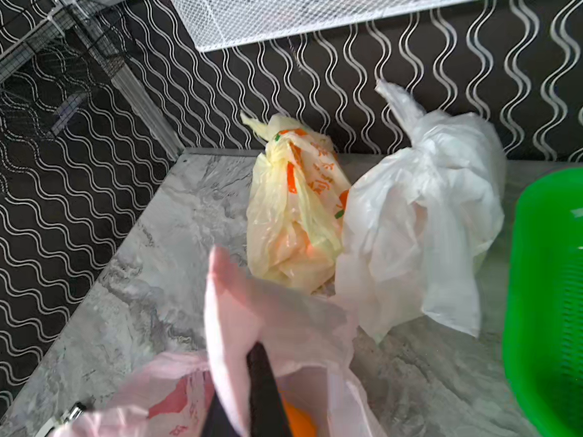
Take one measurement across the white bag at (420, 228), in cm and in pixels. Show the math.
True size ≈ 23.8 cm
Edges: (400, 322), (446, 114)
Size in the image = √((446 - 400)² + (322 - 114)²) = 213 px
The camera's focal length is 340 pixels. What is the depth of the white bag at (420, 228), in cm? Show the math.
Depth = focal length × true size / size in the image = 340 × 23.8 / 213 = 38.0 cm
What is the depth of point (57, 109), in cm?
71.3
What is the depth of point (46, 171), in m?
0.702
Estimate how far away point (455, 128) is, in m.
0.381
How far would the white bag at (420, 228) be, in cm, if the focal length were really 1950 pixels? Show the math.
Depth = focal length × true size / size in the image = 1950 × 23.8 / 213 = 217.9 cm
